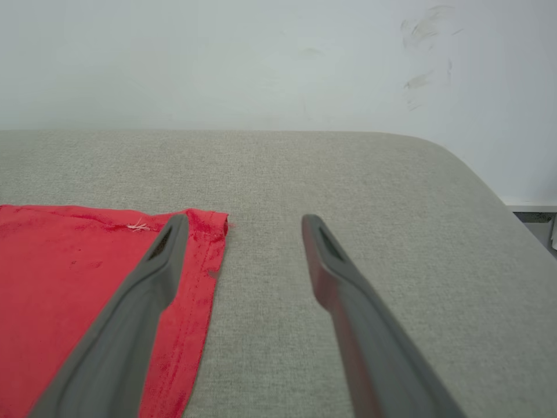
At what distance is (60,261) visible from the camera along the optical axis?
19.9 cm

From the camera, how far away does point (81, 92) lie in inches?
19.76

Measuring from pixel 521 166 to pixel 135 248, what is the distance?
0.866 m

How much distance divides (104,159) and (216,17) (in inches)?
12.57

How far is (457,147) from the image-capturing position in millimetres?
671

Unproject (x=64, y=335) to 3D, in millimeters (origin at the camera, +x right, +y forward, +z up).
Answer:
(-137, 163, -82)

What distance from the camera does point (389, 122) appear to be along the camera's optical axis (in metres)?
0.617

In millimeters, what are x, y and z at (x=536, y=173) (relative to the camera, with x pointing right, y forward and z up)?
(622, 738, 86)

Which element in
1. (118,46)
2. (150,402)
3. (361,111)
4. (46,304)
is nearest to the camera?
(150,402)

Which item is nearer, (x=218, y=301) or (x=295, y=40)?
(x=218, y=301)

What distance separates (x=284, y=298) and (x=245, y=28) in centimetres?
46.6

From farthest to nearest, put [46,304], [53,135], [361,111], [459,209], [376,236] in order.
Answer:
1. [361,111]
2. [53,135]
3. [459,209]
4. [376,236]
5. [46,304]

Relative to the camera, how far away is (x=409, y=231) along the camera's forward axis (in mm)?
276

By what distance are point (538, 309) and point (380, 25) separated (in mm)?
473

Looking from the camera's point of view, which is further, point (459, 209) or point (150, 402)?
point (459, 209)

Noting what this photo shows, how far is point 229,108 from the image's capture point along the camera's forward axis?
22.08 inches

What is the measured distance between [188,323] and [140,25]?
0.508 metres

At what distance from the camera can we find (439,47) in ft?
1.738

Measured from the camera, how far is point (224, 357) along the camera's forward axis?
17.3 centimetres

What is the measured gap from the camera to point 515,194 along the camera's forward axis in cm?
78.4

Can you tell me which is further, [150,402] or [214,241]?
[214,241]

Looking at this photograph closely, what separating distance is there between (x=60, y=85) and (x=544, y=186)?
3.749 ft

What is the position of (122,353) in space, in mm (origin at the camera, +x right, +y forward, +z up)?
(-33, 56, -31)
